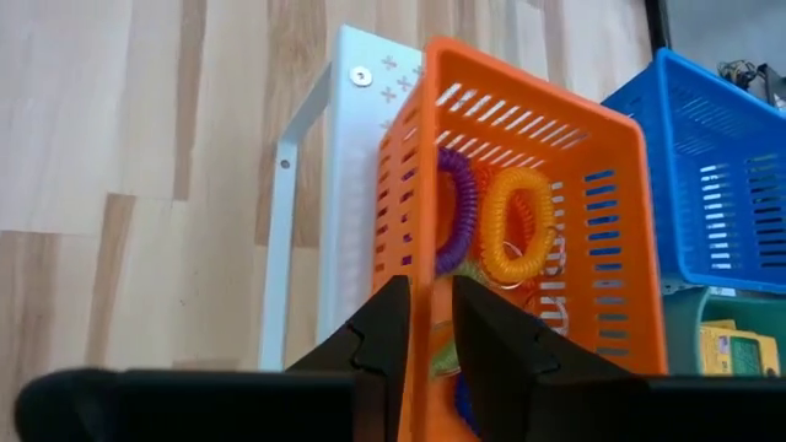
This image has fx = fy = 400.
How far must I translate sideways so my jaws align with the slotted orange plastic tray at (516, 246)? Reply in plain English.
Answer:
Should be 45 millimeters right.
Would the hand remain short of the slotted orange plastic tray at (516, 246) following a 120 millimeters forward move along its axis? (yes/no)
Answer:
no
